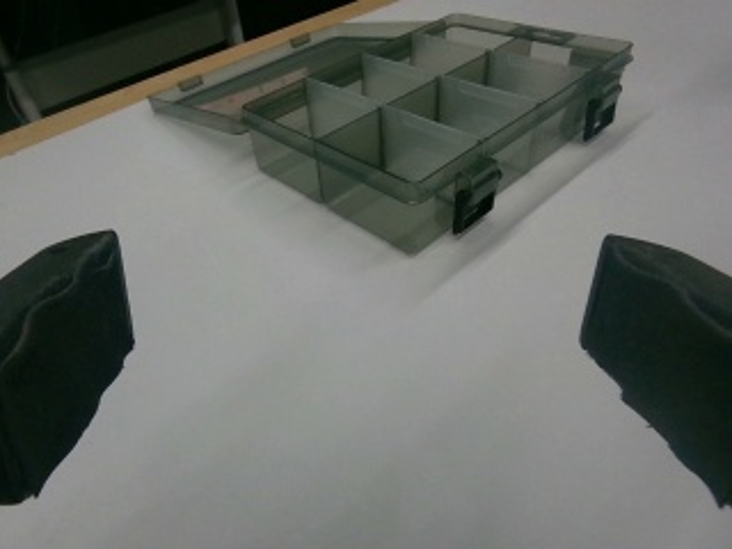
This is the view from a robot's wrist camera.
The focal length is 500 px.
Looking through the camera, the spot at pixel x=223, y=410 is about 7.0 in away.
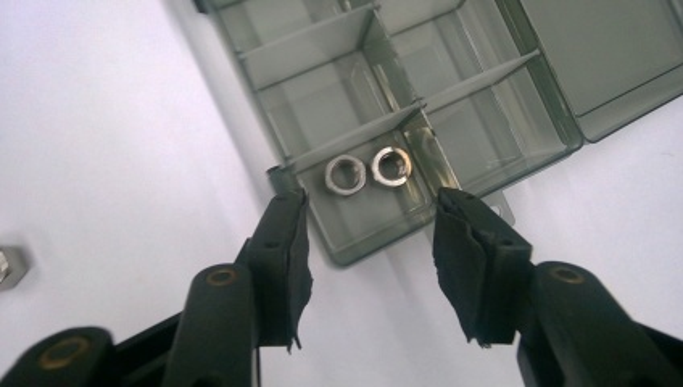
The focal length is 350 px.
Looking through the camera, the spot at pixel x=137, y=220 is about 6.9 in away.
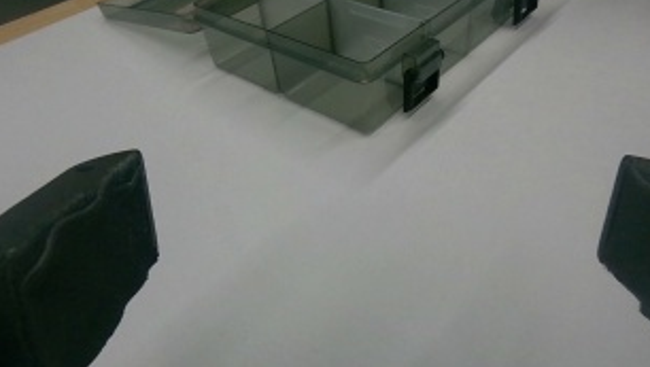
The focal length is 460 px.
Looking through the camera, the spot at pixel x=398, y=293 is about 6.4 in away.
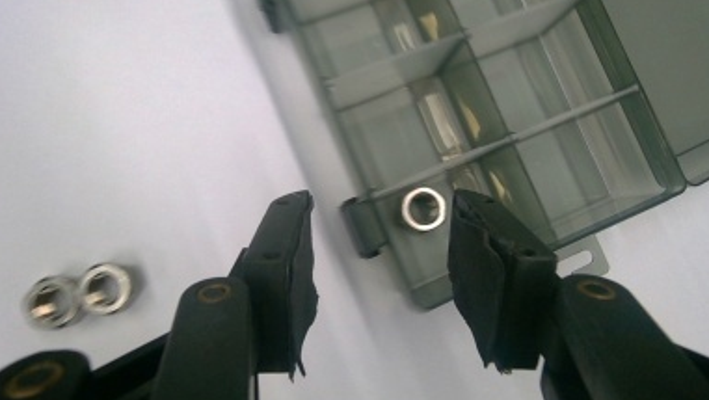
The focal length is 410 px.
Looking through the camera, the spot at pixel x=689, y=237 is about 8.6 in away.
